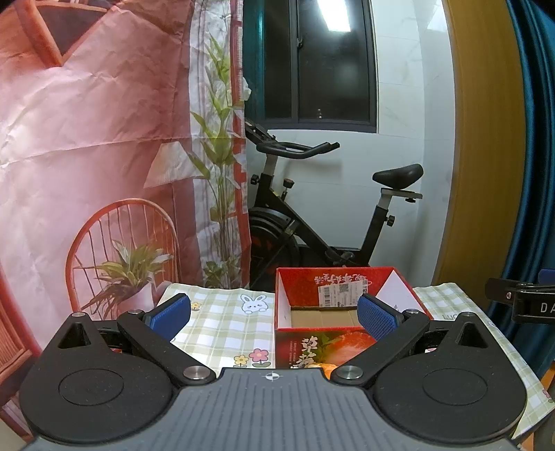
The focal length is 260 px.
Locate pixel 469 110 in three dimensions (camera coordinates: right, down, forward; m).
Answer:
(0.666, -0.421, 0.612)

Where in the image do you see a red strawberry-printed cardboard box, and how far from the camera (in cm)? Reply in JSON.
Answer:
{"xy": [347, 305], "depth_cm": 65.9}

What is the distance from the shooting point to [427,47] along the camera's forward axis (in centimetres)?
88.6

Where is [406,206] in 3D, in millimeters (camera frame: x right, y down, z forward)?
(786, -163, 1372)

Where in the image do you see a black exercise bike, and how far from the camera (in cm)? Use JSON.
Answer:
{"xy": [304, 229], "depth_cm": 133.0}

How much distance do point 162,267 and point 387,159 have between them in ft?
4.153

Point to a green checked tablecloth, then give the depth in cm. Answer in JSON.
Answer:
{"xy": [225, 322], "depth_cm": 63.1}

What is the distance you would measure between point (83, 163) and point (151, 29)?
43.0cm

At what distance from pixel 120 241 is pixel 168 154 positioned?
0.963 ft

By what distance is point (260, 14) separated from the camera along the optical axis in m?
1.386

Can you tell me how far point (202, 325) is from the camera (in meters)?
0.615

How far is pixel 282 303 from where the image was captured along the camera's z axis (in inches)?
22.32

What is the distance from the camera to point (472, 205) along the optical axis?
2.336 ft

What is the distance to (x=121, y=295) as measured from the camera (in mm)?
586

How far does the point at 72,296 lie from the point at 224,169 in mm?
754

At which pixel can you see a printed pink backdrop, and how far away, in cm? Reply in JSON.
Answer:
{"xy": [86, 138], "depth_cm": 43.0}

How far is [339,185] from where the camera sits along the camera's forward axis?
1466 millimetres

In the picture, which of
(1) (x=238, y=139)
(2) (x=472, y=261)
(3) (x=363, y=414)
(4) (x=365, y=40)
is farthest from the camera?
(4) (x=365, y=40)

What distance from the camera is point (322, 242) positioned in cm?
131.9

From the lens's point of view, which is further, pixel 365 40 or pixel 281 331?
pixel 365 40

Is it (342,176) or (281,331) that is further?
(342,176)
